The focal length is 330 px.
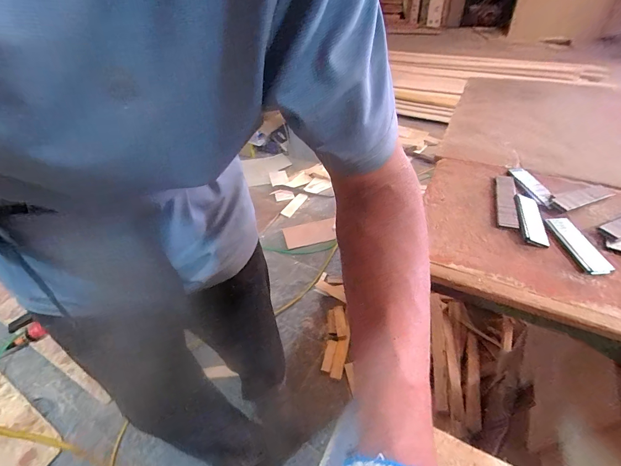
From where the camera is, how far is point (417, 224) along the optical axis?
28.0cm

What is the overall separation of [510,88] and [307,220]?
1.050 metres

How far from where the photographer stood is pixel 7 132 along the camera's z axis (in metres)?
0.177

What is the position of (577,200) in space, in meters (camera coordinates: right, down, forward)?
(0.337, -0.042, 0.412)

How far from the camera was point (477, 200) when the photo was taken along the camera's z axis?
0.474m

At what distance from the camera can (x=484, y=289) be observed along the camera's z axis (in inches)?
14.01

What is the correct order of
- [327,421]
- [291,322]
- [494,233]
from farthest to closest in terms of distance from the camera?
[291,322], [327,421], [494,233]

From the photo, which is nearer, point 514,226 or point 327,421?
point 514,226

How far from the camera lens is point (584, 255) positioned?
1.260 feet

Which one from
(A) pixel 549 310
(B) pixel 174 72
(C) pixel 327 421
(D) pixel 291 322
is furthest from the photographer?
(D) pixel 291 322

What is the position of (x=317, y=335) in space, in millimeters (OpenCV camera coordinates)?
(28, 384, 1219)

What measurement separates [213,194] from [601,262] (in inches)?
18.06

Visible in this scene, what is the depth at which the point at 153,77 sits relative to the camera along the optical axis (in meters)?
0.195

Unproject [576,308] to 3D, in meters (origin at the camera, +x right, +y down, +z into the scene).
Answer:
(0.267, 0.076, 0.326)

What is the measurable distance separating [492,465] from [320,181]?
5.511 feet

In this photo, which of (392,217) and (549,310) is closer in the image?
(392,217)

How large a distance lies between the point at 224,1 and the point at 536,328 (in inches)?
24.00

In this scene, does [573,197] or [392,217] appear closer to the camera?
[392,217]

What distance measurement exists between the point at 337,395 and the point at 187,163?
0.998m

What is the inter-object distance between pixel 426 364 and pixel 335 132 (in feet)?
0.589

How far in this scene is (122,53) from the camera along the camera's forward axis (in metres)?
0.178

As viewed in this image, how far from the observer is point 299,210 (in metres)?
1.755

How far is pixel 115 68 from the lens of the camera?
0.182m
